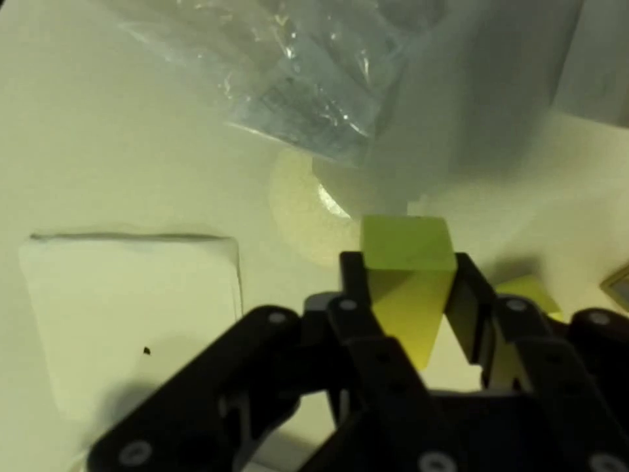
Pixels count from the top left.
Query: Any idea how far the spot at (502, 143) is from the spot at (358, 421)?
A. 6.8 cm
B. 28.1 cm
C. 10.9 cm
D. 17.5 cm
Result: D
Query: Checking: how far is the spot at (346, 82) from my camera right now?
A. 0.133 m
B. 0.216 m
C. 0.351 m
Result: B
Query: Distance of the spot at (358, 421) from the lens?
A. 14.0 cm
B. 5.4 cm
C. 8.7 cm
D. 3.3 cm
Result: C
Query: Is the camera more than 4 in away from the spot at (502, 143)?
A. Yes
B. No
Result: A
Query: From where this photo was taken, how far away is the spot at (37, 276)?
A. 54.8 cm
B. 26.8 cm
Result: B
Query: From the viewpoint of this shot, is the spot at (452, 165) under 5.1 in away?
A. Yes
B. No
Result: B
